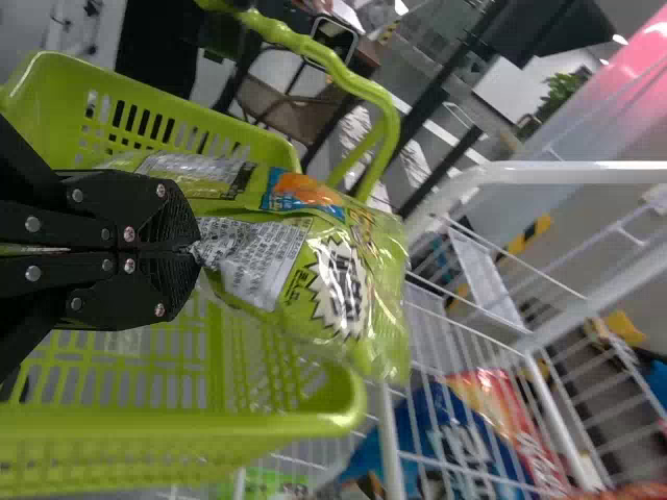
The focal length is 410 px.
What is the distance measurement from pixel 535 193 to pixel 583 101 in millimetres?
508

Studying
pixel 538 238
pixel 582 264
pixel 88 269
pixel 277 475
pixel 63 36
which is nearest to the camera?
pixel 88 269

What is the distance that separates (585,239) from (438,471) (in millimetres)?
1615

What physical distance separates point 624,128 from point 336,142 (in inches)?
76.47

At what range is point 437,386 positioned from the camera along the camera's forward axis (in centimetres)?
45.1

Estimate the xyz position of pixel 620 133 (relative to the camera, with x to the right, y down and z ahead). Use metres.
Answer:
(1.171, -0.473, 1.686)

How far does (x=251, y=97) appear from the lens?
1842 millimetres

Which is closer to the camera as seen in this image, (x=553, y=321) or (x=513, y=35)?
(x=553, y=321)

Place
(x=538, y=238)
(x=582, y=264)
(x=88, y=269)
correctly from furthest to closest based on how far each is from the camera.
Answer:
1. (x=538, y=238)
2. (x=582, y=264)
3. (x=88, y=269)

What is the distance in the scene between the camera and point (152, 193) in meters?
0.14

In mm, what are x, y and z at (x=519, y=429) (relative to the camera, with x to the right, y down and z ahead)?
(188, 190, 422)

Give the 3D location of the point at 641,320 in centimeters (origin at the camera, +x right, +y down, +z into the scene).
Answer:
(106.7, 25.7, 143.1)

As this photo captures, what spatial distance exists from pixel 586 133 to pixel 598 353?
3.354 feet

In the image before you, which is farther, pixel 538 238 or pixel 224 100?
pixel 538 238

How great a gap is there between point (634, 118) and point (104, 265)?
80.95 inches

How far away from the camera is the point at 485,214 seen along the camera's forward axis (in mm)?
2257

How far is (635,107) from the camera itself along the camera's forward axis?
5.366 feet

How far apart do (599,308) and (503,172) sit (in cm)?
23.8

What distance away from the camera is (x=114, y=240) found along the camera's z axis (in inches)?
4.71

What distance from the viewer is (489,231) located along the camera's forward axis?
2188 mm

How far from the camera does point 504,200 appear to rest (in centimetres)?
216.8

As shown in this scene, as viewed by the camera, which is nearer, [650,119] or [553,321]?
[553,321]

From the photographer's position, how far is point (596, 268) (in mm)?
1476
